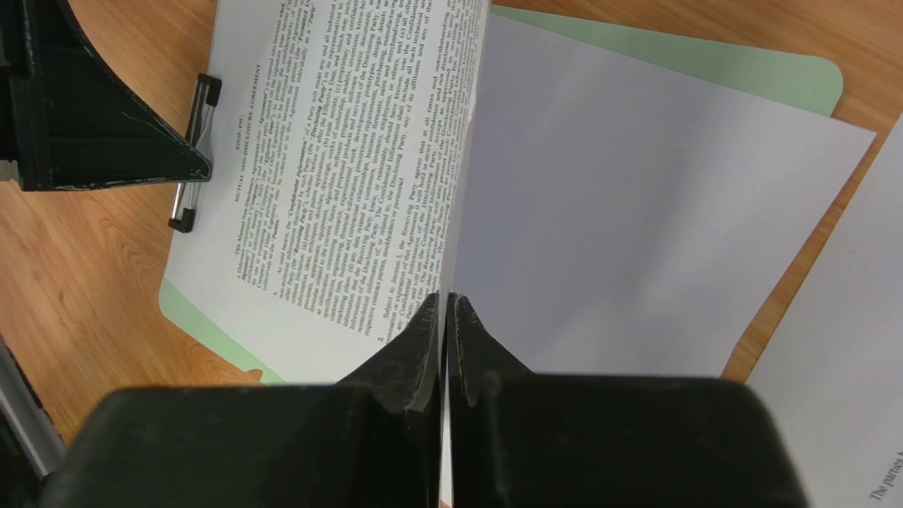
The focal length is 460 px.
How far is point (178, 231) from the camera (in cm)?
29.4
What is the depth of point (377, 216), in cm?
23.1
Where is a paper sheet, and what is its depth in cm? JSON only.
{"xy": [657, 180], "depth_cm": 17.9}
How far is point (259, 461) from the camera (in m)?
0.031
